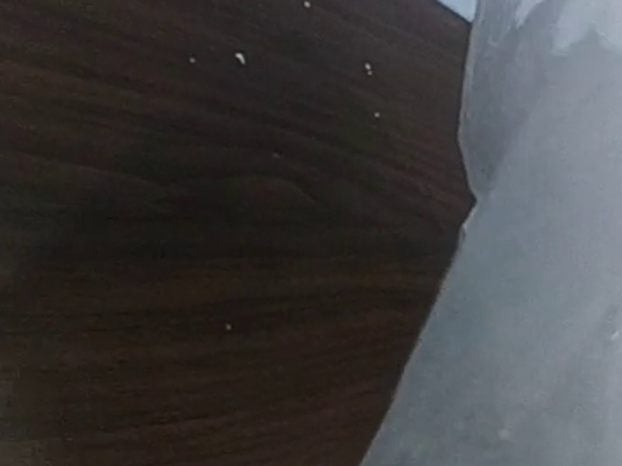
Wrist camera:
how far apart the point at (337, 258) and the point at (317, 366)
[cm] 5.8
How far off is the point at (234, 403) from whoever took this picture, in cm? 21.4
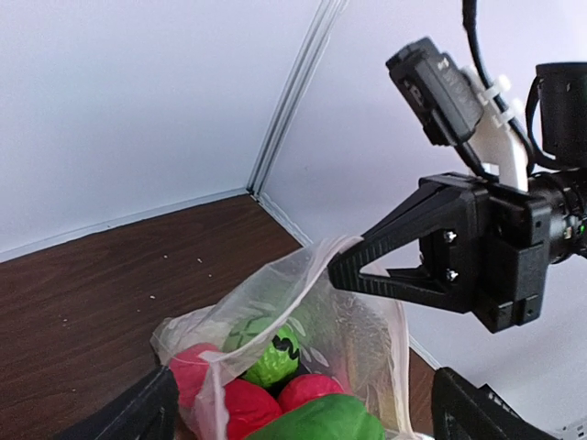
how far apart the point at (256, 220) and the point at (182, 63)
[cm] 34.8
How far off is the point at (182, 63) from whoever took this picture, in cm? 41.5
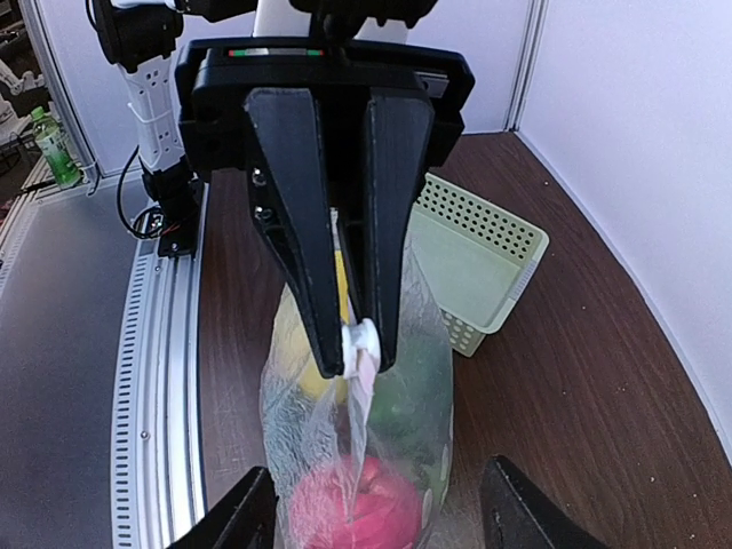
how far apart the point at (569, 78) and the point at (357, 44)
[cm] 75.9
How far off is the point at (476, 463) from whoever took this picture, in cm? 39.9
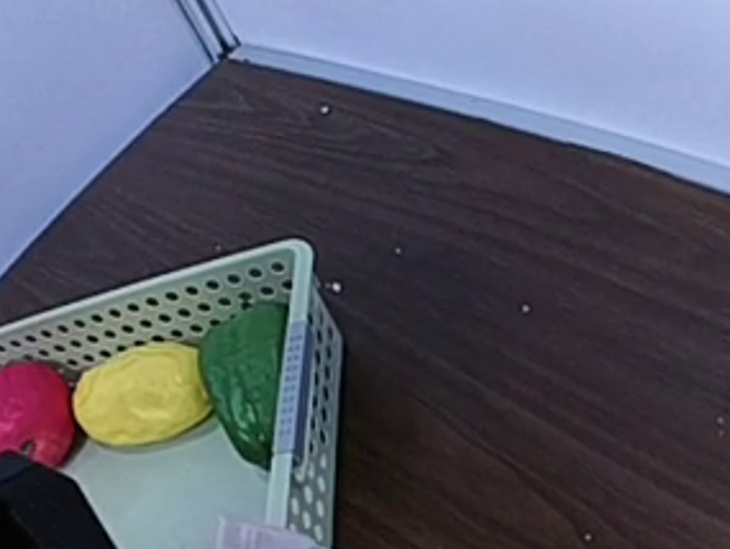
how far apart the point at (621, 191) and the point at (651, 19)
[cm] 11.5
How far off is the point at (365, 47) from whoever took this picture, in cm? 75.2
